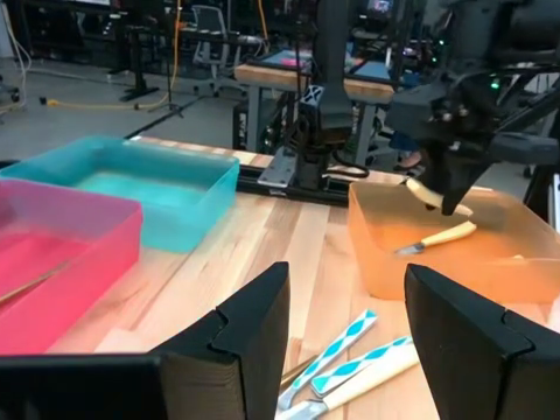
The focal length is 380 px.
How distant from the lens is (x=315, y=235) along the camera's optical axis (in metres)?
0.523

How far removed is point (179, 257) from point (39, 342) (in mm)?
163

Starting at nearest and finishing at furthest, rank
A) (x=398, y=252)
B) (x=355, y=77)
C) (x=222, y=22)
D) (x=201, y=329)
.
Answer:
1. (x=201, y=329)
2. (x=398, y=252)
3. (x=355, y=77)
4. (x=222, y=22)

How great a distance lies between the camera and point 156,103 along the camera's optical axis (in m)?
3.948

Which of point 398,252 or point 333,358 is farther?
point 398,252

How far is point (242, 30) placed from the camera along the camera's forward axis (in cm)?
385.7

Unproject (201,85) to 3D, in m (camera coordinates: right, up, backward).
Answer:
(-0.908, 1.452, -4.514)

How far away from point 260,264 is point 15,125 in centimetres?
352.6

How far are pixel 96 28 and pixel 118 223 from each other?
4932 millimetres

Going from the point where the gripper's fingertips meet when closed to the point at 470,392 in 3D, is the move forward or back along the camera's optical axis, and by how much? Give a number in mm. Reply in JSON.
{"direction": "back", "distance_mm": 41}

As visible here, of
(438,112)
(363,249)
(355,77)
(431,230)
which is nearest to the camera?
(438,112)

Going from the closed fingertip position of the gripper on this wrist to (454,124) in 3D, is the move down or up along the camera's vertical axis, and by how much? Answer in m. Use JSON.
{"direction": "up", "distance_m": 0.098}

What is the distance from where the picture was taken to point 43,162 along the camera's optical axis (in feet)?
1.752

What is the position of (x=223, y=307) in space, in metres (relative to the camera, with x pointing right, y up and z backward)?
(-0.011, -0.020, -0.077)

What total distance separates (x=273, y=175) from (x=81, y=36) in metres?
4.938

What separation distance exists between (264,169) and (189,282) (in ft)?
0.985

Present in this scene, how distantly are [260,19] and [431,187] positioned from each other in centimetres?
384.9

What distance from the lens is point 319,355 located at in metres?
0.337

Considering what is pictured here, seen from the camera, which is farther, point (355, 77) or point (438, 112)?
point (355, 77)

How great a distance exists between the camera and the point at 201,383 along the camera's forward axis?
0.144ft

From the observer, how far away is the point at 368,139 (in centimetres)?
189.8

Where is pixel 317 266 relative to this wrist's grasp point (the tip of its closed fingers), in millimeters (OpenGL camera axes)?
(27, -49, -349)

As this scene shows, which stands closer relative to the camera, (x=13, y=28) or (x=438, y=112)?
(x=438, y=112)

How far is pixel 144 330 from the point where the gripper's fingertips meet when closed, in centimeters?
30.0

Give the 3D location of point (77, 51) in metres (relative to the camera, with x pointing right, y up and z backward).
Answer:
(-2.382, 1.872, -4.677)

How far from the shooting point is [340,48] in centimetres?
52.4

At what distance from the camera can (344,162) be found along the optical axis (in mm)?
664
